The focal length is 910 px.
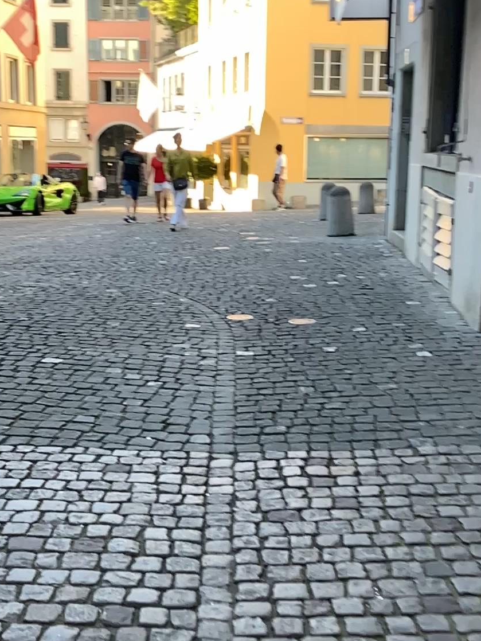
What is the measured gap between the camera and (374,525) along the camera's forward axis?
3.03m

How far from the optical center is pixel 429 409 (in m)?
4.25

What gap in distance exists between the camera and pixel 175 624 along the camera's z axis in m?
2.44

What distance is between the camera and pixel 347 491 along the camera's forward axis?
334 cm

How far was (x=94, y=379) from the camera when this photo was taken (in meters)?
4.76

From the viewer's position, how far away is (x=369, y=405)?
14.3ft

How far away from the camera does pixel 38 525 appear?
9.85 ft

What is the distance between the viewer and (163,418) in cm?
420

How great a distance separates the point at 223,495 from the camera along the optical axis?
333cm
